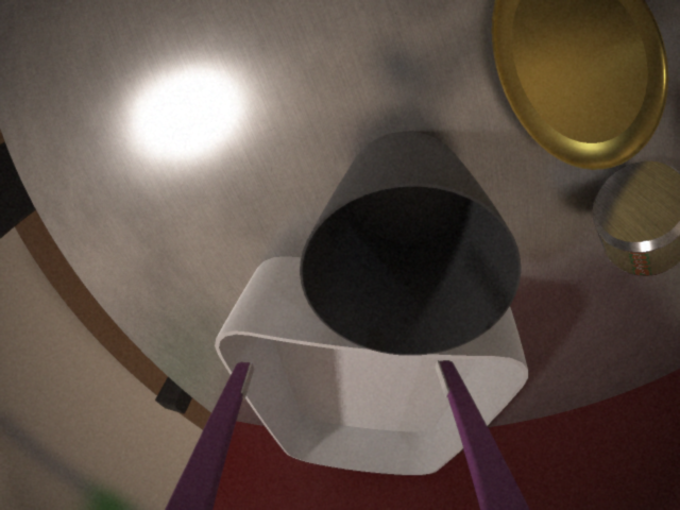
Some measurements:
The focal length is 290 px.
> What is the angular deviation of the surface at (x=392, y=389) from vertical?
90 deg
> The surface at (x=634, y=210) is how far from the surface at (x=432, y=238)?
15.7 cm
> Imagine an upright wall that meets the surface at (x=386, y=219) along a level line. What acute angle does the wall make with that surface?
90 deg
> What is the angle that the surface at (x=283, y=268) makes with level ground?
90 deg
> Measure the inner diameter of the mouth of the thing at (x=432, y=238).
9.4 cm
